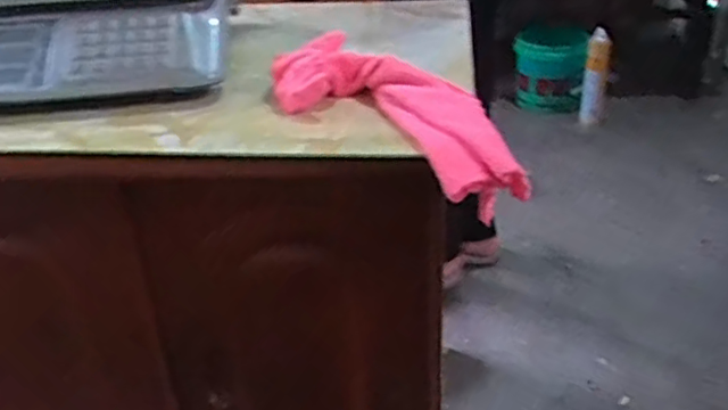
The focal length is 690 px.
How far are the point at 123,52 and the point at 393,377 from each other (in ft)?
1.69

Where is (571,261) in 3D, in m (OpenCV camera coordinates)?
(0.684, 0.185, 2.272)

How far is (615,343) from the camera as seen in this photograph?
1.68 metres

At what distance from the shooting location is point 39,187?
2.504 feet

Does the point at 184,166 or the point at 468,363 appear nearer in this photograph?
the point at 184,166

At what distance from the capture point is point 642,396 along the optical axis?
5.051ft

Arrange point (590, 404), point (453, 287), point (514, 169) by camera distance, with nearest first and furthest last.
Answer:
point (514, 169) → point (590, 404) → point (453, 287)

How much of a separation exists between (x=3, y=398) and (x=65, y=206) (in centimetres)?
34.5

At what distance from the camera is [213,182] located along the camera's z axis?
0.71 m

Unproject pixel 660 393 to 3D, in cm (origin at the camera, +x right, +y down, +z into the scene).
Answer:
(66.3, 42.1, 154.2)

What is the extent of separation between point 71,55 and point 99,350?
376 millimetres

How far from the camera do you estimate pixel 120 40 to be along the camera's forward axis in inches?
30.37

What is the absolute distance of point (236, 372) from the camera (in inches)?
34.89

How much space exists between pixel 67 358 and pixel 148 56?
0.42 meters

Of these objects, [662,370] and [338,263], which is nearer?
[338,263]

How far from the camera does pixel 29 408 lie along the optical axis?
0.94 meters

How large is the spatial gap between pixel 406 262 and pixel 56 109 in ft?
1.38

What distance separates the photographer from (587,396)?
1.51 metres

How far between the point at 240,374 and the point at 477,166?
0.47 m

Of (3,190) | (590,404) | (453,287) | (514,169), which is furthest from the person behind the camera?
(453,287)

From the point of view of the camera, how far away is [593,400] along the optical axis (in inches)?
59.18

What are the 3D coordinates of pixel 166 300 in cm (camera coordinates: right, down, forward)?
(-23.8, 11.5, 83.2)

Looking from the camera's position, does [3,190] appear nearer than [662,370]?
Yes
